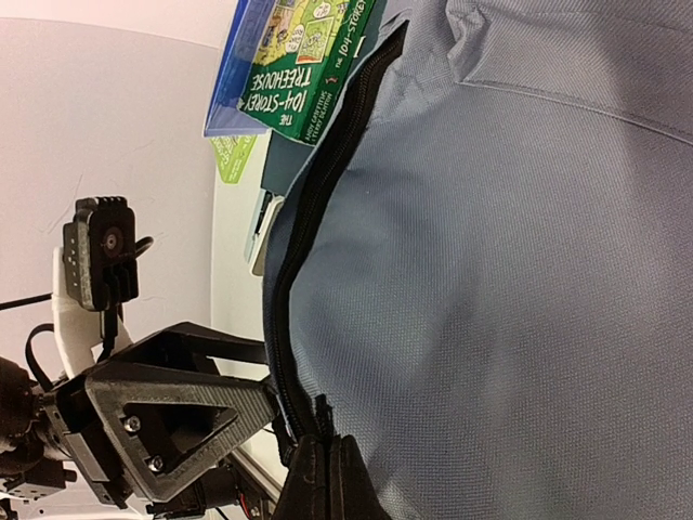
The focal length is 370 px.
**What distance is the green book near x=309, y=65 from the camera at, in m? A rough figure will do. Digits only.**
0.26

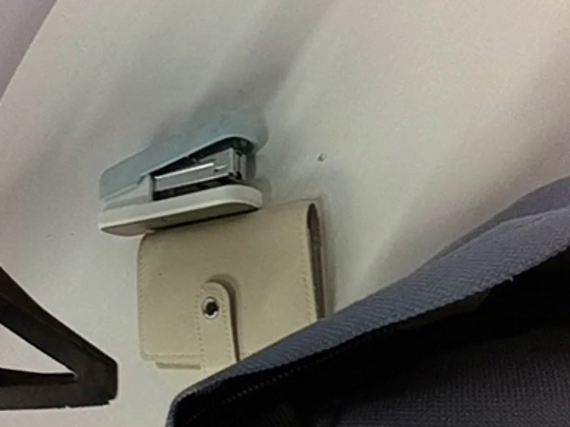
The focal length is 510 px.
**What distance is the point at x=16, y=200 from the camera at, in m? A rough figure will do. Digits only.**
0.38

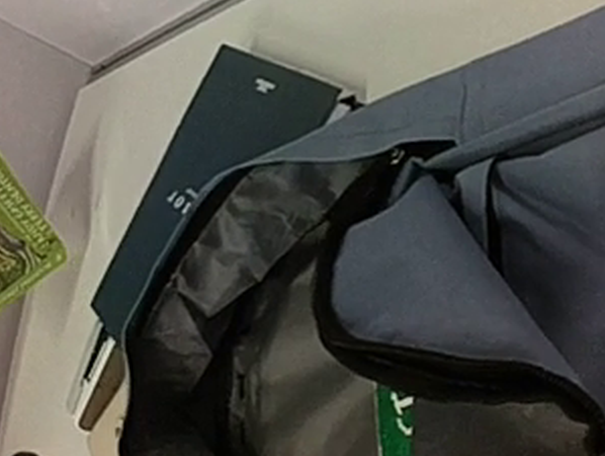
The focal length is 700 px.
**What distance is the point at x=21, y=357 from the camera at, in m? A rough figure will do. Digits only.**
0.82

